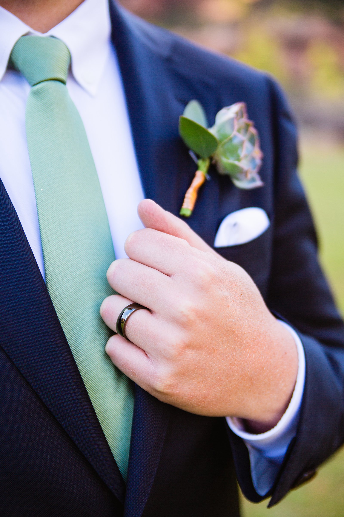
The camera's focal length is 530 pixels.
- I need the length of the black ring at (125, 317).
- About 2.0 cm, I think.
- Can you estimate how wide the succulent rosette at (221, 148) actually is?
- I'd estimate 6.5 cm.
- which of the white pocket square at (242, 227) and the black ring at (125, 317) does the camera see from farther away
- That would be the white pocket square.
